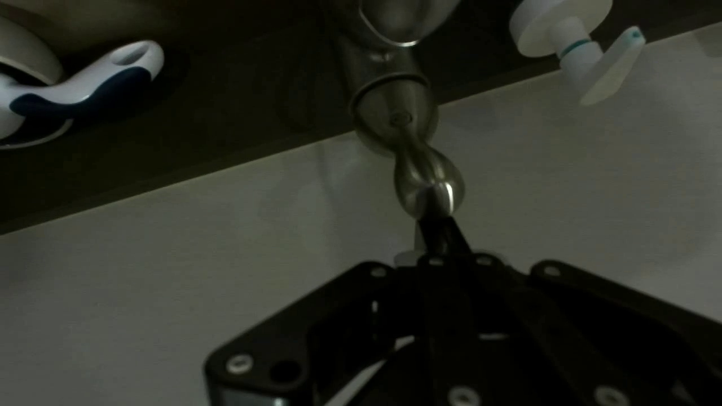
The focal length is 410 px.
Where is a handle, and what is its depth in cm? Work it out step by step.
Location: (119, 75)
Endpoints: (82, 70), (97, 110)
Size in the image = √((97 − 82)² + (110 − 70)²) = 43 px
Actual size ≈ 2.9 cm
Depth = focal length × actual size ÷ size in the image = 410 × 2.9 ÷ 43 = 27.7 cm
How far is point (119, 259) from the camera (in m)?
0.358
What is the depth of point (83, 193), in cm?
35.8
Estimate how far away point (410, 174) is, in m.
0.171
